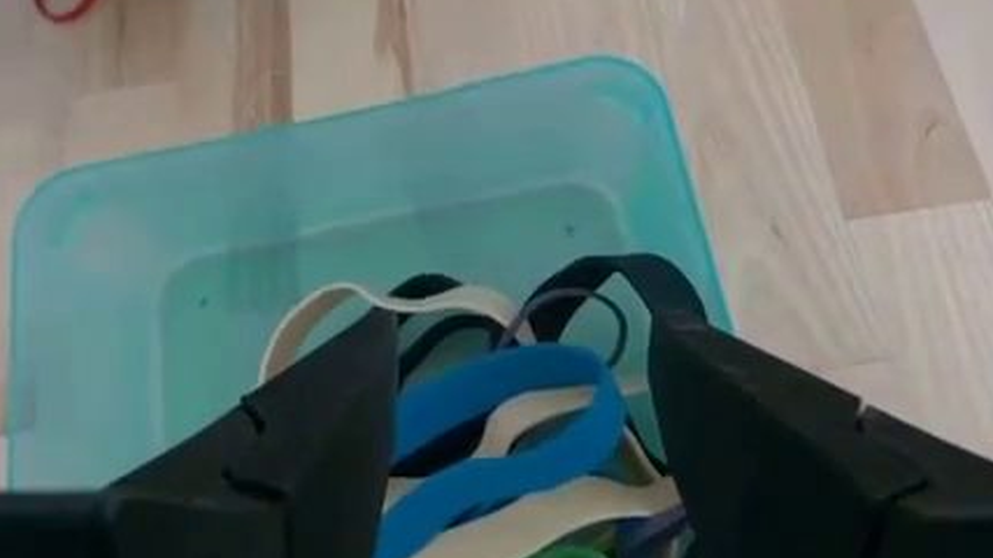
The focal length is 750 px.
The distance from the fingertips to the mint-green bin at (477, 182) is 6.4 inches.
